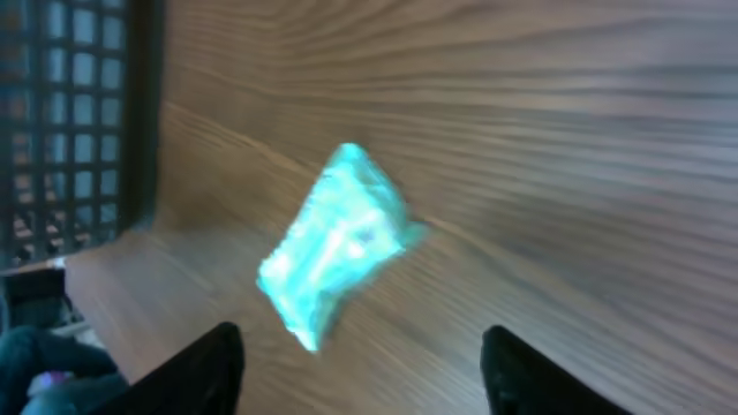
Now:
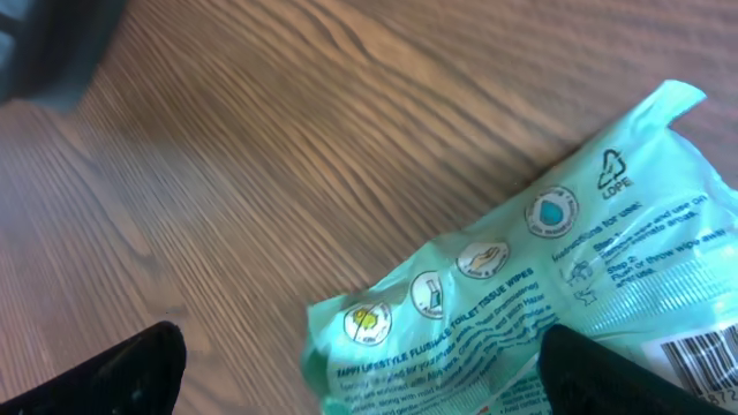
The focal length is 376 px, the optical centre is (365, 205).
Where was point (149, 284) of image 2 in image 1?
[219, 306]
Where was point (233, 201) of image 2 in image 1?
[241, 250]
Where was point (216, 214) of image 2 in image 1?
[236, 260]
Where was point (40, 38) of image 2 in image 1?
[126, 197]
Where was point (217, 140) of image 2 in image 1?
[225, 221]
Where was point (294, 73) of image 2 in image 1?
[246, 179]
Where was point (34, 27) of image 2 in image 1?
[122, 193]
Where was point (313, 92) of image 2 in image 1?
[256, 187]
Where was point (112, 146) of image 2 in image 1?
[178, 240]
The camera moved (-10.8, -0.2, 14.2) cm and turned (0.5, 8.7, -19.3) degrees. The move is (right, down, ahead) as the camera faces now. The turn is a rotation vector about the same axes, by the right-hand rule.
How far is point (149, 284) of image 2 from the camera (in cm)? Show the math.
Same point in image 1: (219, 306)
Lens distortion: small
Without the rotation = (219, 306) rotated by (-0.5, -8.7, 19.3) degrees = (120, 249)
Shift in y = 249 - 284 = -35 px
Pixels from centre = 249 - 205 = 44 px
Depth = (focal length · move down - pixels from centre · move ahead) / shift = (376 · (-0.2) - 44 · 14.2) / (-35) = (-75.2 - 624.8) / (-35) = -700 / (-35) = 20.0 cm
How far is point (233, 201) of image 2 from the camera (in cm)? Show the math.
Same point in image 1: (241, 250)
Lens distortion: small
Without the rotation = (241, 250) rotated by (-0.5, -8.7, 19.3) degrees = (165, 200)
Shift in x = 165 - 233 = -68 px
Pixels from centre = 165 - 365 = -200 px
Depth = (focal length · move right - pixels from centre · move ahead) / shift = (376 · (-10.8) - (-200) · 14.2) / (-68) = (-4060.8 - (-2840)) / (-68) = -1220.8 / (-68) = 18.0 cm
